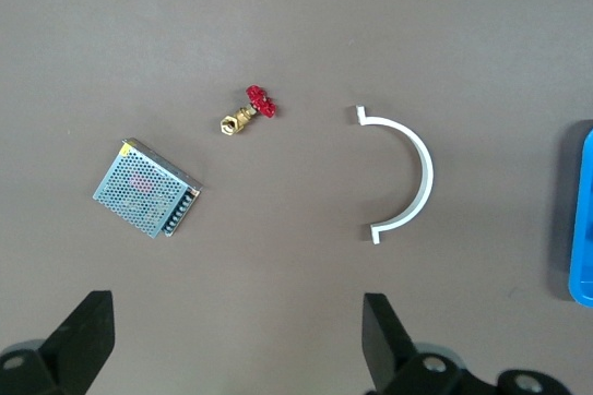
**In this image, is the perforated metal power supply box at x=143, y=187 narrower than 6 cm?**
no

**Depth of the red-handled brass valve at x=259, y=103 from the viewer (cm)?**
56.9 cm

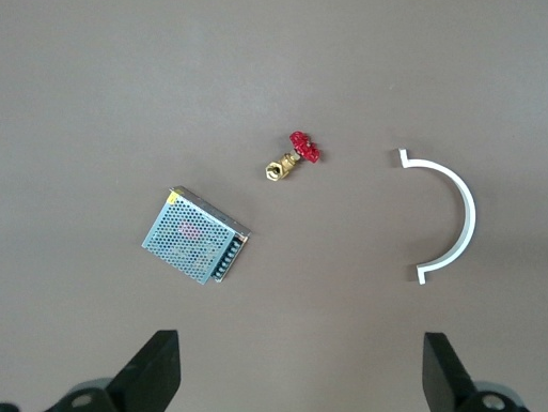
**Depth of the perforated metal power supply box at x=191, y=235 from the viewer (cm)?**
60.5 cm

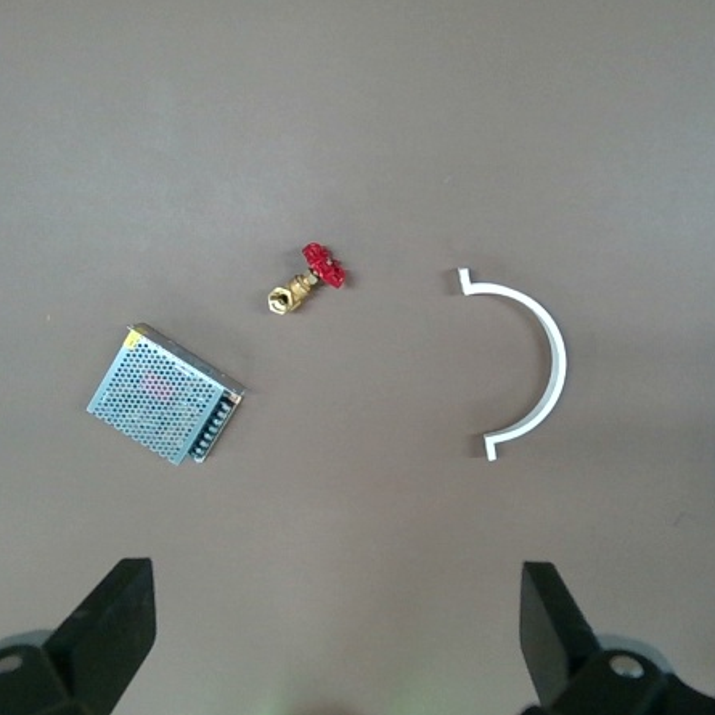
**Depth of the white curved bracket at x=473, y=288 from the viewer (cm)?**
61.8 cm

